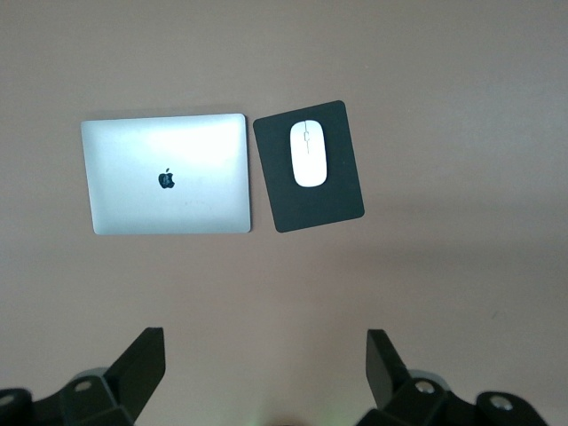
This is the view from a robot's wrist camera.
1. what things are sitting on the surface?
a laptop, a mouse and a mouse pad
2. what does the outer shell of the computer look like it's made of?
smooth metal
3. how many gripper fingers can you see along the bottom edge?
there are two gripper fingers.
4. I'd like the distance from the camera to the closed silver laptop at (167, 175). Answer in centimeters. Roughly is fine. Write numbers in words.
Sixty-two centimetres
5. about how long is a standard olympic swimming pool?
50 metres
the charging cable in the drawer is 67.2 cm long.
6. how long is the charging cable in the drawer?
the charging cable is 67.2 cm long.
